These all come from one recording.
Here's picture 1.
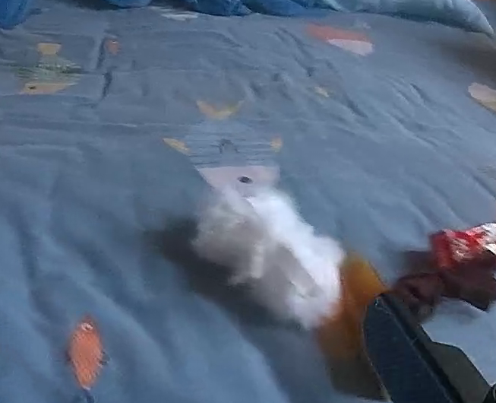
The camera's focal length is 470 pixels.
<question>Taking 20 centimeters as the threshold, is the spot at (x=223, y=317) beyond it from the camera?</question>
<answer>Yes</answer>
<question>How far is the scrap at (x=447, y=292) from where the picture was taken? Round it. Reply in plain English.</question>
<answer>I'd say 30 centimeters.</answer>
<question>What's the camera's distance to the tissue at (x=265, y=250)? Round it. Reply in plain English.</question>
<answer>Approximately 29 centimeters.</answer>
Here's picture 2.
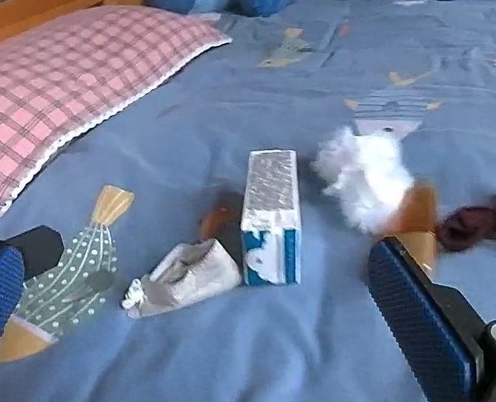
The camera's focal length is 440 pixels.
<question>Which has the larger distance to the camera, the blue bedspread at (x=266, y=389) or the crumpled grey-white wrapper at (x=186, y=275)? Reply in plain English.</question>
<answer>Looks like the crumpled grey-white wrapper.</answer>
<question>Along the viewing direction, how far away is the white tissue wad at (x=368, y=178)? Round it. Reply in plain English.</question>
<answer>Depth: 34 centimeters.</answer>
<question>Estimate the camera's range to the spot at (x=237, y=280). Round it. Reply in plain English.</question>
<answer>I'd say 31 centimeters.</answer>
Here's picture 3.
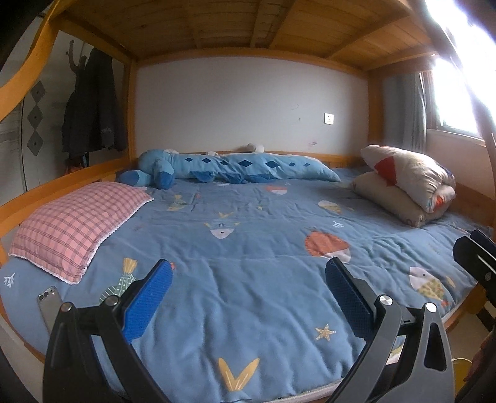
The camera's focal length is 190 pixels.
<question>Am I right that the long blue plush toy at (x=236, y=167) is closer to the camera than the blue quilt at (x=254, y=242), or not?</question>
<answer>No</answer>
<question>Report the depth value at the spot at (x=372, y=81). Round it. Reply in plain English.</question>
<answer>The camera is 116 centimeters from the spot at (x=372, y=81).</answer>
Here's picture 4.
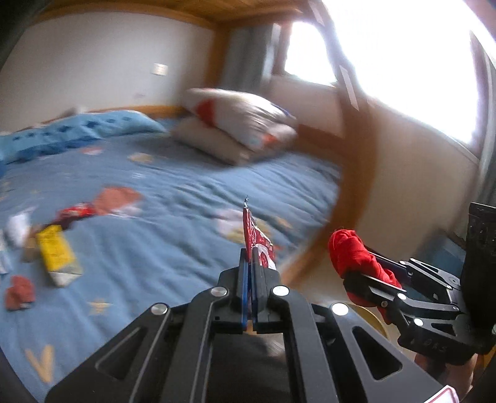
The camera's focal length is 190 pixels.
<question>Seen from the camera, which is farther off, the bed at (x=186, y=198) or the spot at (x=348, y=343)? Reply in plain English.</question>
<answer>It's the bed at (x=186, y=198).</answer>
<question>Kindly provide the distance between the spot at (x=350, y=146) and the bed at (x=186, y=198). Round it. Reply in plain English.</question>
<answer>roughly 47 centimeters</answer>
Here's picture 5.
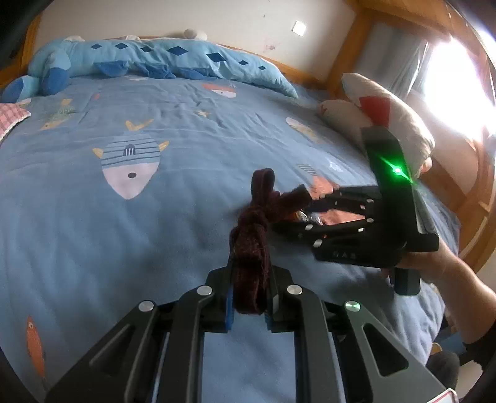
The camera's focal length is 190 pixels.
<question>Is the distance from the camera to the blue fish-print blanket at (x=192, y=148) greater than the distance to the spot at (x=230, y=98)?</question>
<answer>No</answer>
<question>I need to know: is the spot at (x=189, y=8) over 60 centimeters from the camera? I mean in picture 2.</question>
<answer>Yes</answer>
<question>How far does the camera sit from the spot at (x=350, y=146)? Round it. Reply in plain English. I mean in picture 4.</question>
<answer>It's about 47 centimeters away.</answer>
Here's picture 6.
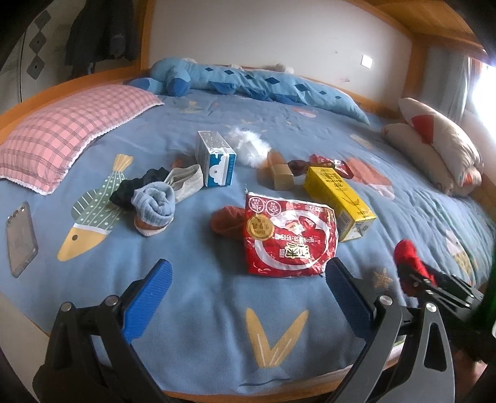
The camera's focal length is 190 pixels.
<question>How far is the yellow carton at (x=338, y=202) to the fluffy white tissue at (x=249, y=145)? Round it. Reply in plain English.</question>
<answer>My estimate is 19 centimeters.</answer>
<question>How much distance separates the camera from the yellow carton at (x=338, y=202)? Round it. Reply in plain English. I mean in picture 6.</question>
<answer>Somewhere near 22 centimeters.</answer>
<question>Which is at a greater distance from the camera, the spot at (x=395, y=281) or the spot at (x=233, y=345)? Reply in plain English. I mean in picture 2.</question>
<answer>The spot at (x=233, y=345) sits farther back.</answer>
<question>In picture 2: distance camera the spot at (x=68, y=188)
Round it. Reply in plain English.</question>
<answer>Looks like 44 centimeters.</answer>
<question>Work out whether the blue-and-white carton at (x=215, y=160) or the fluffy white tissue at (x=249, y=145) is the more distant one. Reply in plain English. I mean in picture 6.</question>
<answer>The fluffy white tissue is more distant.</answer>
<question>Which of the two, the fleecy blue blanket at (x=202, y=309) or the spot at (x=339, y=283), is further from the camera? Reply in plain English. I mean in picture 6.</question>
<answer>It would be the fleecy blue blanket at (x=202, y=309).</answer>
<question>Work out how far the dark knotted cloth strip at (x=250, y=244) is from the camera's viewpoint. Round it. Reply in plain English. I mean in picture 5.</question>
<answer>It's about 10 centimeters away.</answer>
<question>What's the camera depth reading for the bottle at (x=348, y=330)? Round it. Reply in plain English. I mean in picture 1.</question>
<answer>28 centimeters.</answer>
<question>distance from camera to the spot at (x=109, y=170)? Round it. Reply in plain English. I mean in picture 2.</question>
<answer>Depth: 46 centimeters.</answer>
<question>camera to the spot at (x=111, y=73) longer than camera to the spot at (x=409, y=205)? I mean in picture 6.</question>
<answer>Yes</answer>
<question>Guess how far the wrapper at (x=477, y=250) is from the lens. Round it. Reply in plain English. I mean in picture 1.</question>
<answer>It's roughly 34 centimeters from the lens.</answer>
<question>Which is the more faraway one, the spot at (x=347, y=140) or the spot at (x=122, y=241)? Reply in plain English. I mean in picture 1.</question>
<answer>I think the spot at (x=347, y=140).</answer>
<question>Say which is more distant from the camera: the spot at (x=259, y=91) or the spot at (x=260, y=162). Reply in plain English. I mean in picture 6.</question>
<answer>The farther one is the spot at (x=259, y=91).</answer>
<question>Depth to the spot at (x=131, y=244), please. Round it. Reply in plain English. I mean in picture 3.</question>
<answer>47 centimeters, roughly.</answer>
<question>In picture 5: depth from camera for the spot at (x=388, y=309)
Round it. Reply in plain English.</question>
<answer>Close to 17 centimeters.</answer>
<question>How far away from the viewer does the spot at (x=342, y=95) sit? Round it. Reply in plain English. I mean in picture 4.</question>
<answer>It's 44 centimeters away.</answer>
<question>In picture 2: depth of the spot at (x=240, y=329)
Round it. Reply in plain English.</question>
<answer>Estimated at 29 centimeters.</answer>
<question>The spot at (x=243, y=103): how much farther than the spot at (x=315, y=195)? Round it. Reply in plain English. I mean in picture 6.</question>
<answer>53 centimeters behind.</answer>
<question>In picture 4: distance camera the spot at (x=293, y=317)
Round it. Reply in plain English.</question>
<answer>About 6 centimeters from the camera.</answer>
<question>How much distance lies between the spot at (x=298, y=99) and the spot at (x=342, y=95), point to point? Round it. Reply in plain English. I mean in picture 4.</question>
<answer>Close to 69 centimeters.</answer>
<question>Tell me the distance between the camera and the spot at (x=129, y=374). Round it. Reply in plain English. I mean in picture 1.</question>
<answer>Its depth is about 24 centimeters.</answer>
